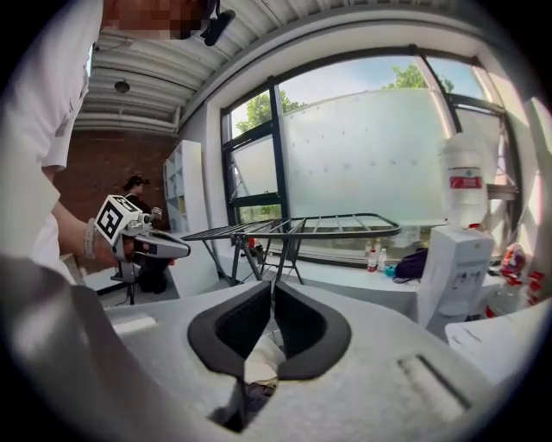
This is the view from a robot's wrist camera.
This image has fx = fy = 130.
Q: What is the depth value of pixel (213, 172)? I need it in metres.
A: Roughly 1.57 m from the viewpoint.
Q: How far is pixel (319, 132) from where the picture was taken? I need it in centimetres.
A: That's 107 cm.
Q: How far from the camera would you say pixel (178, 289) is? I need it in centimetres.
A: The depth is 118 cm.
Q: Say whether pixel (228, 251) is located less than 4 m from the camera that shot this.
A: Yes
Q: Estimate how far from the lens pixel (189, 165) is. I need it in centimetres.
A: I'd estimate 131 cm.
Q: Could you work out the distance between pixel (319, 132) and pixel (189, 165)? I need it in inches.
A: They're about 57 in apart.
